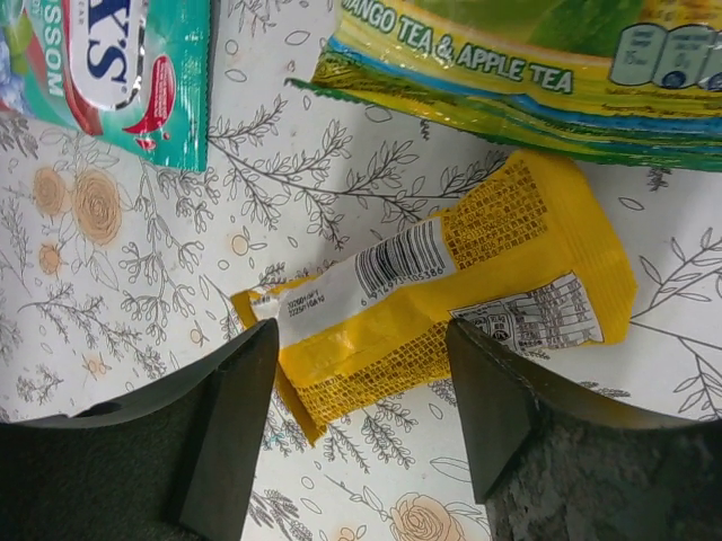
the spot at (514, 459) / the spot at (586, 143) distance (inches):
3.2
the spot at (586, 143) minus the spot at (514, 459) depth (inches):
1.1
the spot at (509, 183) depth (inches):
4.9
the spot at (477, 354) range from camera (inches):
4.5
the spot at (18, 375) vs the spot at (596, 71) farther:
spot at (18, 375)
